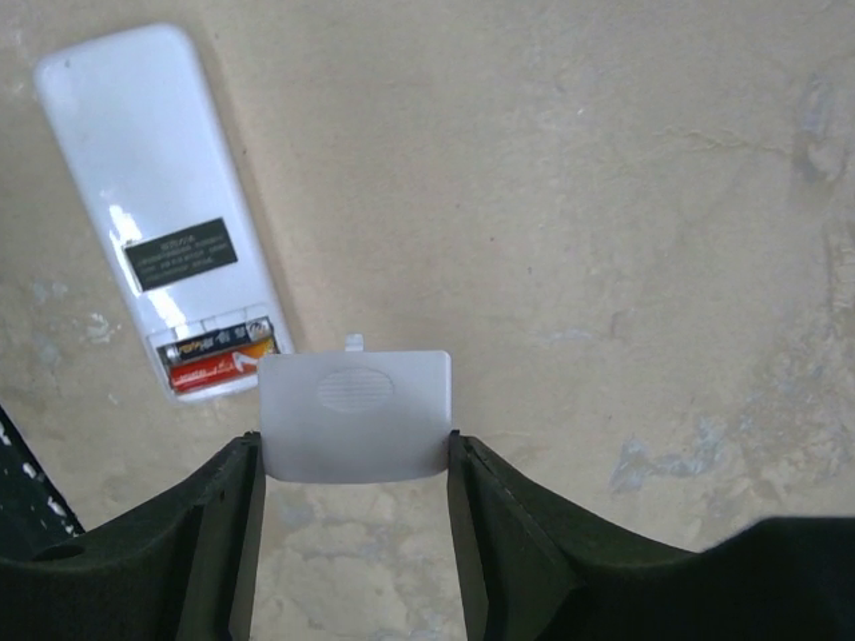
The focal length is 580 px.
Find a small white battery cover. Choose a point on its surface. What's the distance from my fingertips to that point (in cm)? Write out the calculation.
Where the fingertips would meet: at (358, 431), depth ≈ 14.8 cm
Small white battery cover: at (357, 426), depth ≈ 14.5 cm
Forward = object depth - fingertip depth = 14.5 - 14.8 = -0.3 cm
Right of the fingertips ≈ 0.0 cm
Down from the fingertips ≈ -0.2 cm
Straight-line distance = sqrt(forward^2 + right^2 + down^2) = sqrt((-0.3)^2 + 0.0^2 + (-0.2)^2) = 0.4 cm
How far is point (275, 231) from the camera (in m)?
0.226
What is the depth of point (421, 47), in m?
0.211
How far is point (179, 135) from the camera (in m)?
0.195
